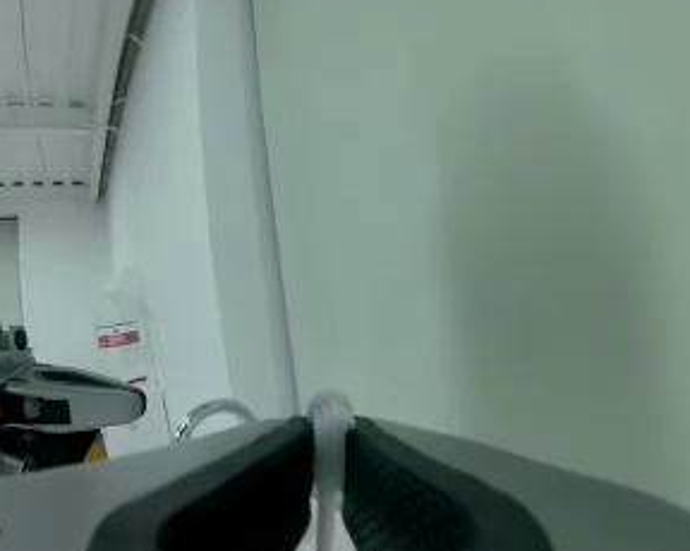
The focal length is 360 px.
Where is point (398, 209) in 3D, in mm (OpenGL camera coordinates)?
(87, 105, -568)

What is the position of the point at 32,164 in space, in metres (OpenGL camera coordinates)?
(-3.252, 1.098, -2.905)

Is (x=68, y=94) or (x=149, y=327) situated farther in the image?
(x=68, y=94)

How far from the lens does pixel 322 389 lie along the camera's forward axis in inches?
30.97

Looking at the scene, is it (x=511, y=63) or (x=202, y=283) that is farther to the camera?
(x=202, y=283)

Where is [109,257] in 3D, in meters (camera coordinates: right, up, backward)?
(-2.811, 0.171, -3.831)

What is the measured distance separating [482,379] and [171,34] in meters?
1.371

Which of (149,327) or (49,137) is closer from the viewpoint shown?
(149,327)

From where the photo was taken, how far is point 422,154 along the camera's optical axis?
519 mm

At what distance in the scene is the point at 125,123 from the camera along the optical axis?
204.5 centimetres

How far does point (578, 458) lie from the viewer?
378 millimetres

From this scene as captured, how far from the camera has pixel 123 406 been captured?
0.885 feet

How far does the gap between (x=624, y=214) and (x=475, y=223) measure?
185mm

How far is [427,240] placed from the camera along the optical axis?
53.2cm

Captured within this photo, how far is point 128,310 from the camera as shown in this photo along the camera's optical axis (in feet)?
5.089

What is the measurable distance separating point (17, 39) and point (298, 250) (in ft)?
7.605

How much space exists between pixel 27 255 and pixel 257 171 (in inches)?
168.14

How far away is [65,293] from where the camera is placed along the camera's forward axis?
3.560m

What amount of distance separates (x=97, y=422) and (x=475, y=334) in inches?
17.52

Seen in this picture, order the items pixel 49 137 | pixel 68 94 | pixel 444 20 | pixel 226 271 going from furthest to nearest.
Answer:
pixel 49 137
pixel 68 94
pixel 226 271
pixel 444 20

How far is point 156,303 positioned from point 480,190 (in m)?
1.378

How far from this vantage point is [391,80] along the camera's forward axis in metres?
0.546

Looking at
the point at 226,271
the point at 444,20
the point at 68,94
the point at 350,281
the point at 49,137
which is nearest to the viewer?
the point at 444,20
